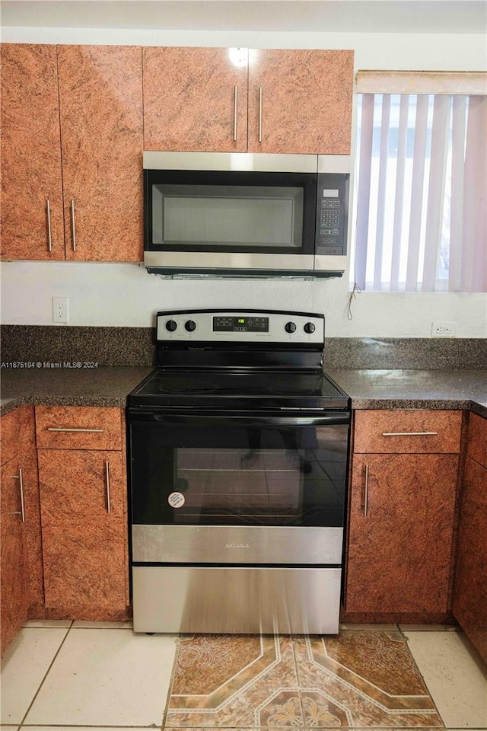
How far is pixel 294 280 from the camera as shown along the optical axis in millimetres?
2279

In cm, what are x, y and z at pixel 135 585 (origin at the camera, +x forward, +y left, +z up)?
(184, 38, -78)

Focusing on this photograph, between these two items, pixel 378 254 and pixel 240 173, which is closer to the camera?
pixel 240 173

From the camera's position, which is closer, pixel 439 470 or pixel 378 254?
pixel 439 470

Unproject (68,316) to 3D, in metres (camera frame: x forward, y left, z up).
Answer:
(2.31, 0.78, 0.22)

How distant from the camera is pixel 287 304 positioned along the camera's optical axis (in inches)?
91.0

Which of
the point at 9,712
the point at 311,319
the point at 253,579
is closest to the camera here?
the point at 9,712

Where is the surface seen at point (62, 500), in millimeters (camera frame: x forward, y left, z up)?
(1808, 633, -473)

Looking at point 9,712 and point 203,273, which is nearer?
point 9,712

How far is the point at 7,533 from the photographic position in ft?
5.51

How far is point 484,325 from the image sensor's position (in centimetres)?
233

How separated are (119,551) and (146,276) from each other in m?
1.15

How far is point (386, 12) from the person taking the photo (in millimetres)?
1960

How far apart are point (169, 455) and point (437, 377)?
1.14 metres

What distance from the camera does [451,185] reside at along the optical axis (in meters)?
2.23

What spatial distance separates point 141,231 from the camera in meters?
1.98

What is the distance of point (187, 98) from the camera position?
1.90 meters

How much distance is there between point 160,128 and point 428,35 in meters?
1.20

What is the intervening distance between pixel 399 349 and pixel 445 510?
0.76 metres

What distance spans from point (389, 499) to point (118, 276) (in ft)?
4.78

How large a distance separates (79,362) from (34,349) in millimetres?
209

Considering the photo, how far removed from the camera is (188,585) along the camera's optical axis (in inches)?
72.4

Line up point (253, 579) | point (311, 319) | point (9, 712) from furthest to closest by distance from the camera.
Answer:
point (311, 319), point (253, 579), point (9, 712)
